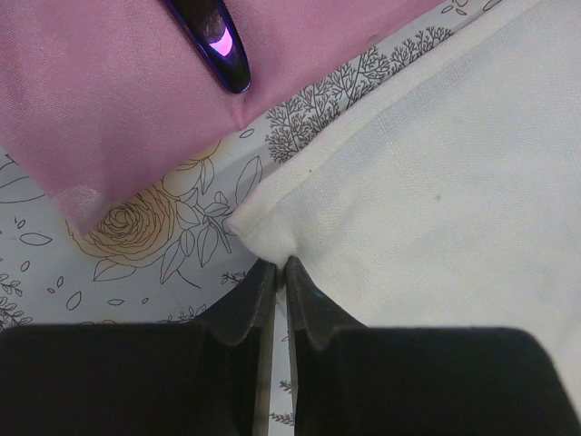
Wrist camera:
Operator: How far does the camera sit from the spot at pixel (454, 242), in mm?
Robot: 169
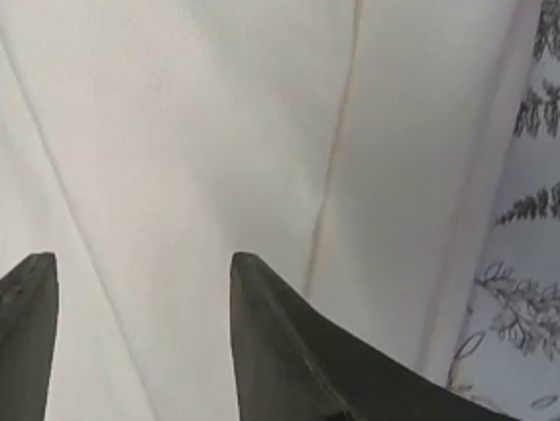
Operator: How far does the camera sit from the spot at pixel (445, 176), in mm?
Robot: 185
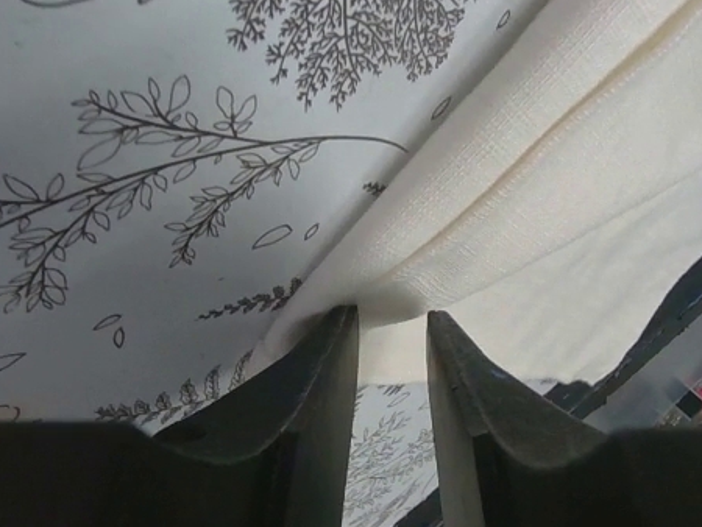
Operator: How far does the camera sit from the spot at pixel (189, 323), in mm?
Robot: 126
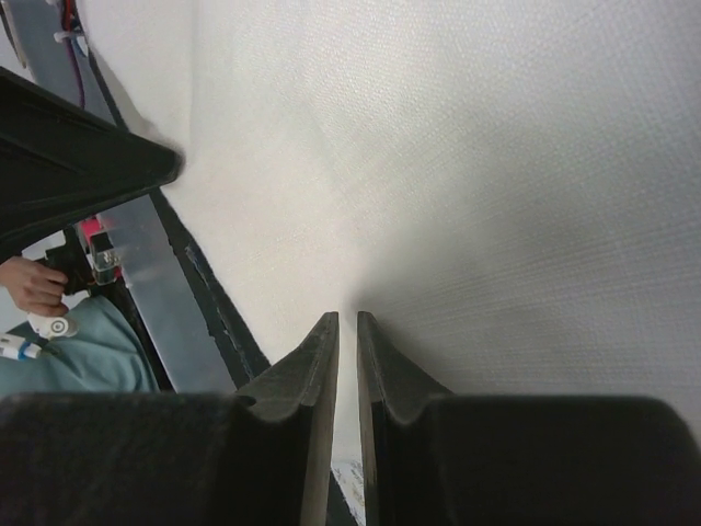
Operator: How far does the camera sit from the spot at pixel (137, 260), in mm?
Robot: 544
